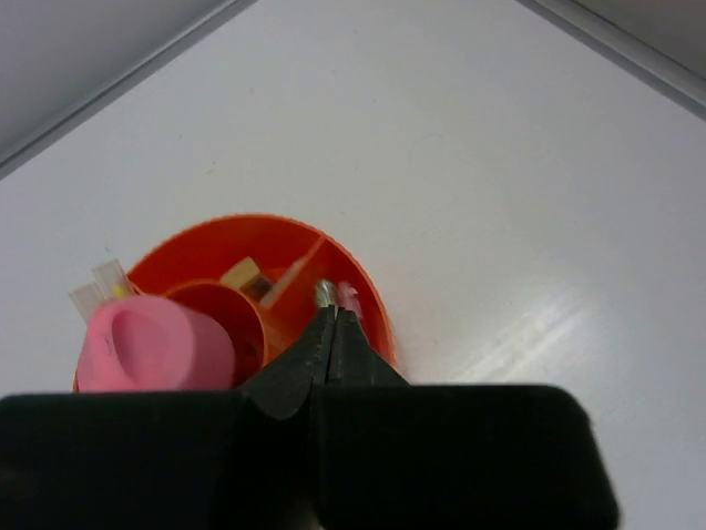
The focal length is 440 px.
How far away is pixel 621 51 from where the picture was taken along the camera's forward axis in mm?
334

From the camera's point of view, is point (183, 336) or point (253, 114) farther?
point (253, 114)

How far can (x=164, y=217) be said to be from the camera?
13.50 inches

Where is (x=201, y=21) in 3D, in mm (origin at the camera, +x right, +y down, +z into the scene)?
(-155, -249, 441)

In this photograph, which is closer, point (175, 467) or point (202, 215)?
point (175, 467)

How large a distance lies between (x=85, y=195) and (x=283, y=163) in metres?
0.179

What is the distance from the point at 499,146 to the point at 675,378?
0.580 ft

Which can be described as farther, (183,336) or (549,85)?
(549,85)

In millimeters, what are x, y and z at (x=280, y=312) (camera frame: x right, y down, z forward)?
(-33, 21, 198)

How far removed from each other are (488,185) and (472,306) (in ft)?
0.283

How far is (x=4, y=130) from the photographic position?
43.3cm

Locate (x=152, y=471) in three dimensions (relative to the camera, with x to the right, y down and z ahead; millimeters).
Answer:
(-14, 14, 30)

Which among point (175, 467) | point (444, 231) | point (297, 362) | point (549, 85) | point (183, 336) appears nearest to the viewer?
point (175, 467)

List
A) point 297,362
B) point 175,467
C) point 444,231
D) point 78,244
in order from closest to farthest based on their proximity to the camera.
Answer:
point 175,467
point 297,362
point 444,231
point 78,244

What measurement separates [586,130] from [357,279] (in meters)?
0.209

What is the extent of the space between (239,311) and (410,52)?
0.908ft

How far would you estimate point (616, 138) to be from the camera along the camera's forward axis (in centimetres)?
28.8

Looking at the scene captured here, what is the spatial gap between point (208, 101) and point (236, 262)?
206 mm

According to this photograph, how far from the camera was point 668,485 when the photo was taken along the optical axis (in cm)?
21.4

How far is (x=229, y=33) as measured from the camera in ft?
1.335

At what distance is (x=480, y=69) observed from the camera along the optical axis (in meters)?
0.331

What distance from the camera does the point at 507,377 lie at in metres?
0.249

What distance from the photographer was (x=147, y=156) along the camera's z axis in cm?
37.1
